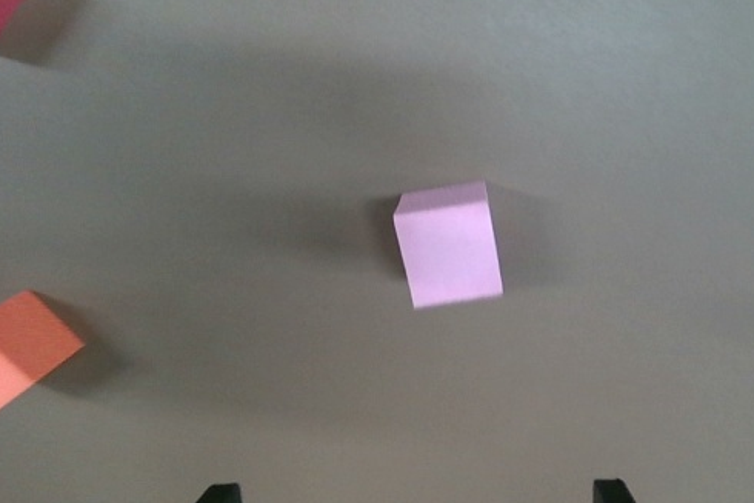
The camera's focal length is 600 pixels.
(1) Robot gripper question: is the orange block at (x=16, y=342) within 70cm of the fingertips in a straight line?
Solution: Yes
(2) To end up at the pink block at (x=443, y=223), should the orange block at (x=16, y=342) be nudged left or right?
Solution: Right
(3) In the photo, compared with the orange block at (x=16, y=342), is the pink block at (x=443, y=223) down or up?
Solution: Up
